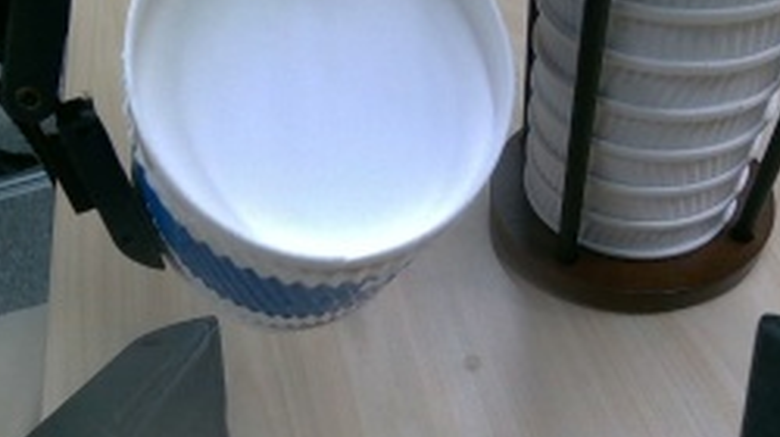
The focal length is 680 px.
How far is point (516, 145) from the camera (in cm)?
27.7
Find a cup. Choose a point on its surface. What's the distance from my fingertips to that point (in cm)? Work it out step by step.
Where the fingertips would meet: at (476, 350), depth ≈ 11.2 cm
Cup: at (319, 76), depth ≈ 9.5 cm
Forward = object depth − fingertip depth = 9.5 − 11.2 = -1.7 cm
Right of the fingertips ≈ -2.3 cm
Down from the fingertips ≈ -3.9 cm
Straight-line distance = √(forward² + right² + down²) = √((-1.7)² + (-2.3)² + (-3.9)²) = 4.8 cm
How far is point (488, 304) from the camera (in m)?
0.25
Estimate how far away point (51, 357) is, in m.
0.25
